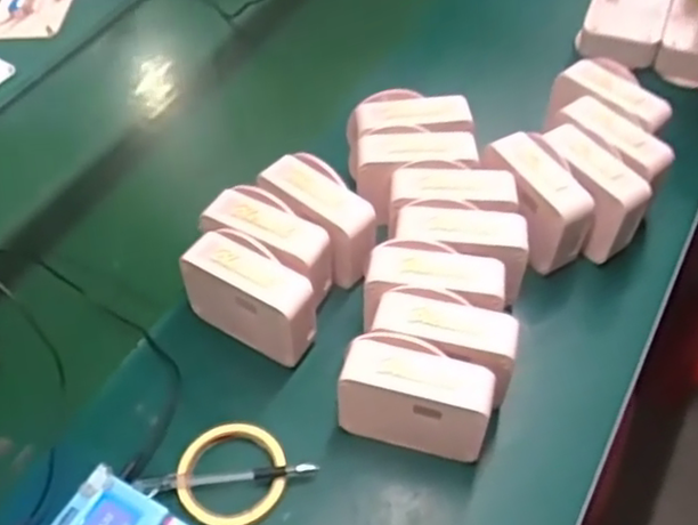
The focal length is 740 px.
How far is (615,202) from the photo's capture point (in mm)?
723

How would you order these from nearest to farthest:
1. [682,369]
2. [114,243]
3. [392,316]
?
[392,316]
[114,243]
[682,369]

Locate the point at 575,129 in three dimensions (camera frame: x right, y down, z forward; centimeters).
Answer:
(23.3, -13.7, 76.5)

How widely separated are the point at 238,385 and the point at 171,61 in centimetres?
54.3

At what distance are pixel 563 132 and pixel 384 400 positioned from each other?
0.350 m

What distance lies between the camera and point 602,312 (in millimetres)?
760

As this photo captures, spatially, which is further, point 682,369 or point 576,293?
point 682,369

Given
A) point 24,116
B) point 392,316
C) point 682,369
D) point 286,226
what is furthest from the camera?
point 682,369

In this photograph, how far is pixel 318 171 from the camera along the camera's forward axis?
73.7 centimetres

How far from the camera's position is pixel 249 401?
697 mm

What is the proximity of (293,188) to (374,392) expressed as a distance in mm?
225

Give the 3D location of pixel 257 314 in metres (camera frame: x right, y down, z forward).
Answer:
(-0.083, 0.047, 0.670)

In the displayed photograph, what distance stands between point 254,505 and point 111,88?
0.639 meters

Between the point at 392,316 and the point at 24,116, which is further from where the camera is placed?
the point at 24,116

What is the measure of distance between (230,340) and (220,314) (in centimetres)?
4.0

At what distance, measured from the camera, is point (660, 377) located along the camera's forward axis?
133.6 centimetres

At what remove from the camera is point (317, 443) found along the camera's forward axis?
668 mm

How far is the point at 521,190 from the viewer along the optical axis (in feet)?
2.439

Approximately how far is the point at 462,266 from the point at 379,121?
0.651ft

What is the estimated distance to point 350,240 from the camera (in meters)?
0.709

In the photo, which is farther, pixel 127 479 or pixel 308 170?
pixel 308 170

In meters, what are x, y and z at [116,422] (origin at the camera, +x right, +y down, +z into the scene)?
(-0.215, 0.148, 0.682)

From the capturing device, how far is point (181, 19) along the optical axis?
108.9cm
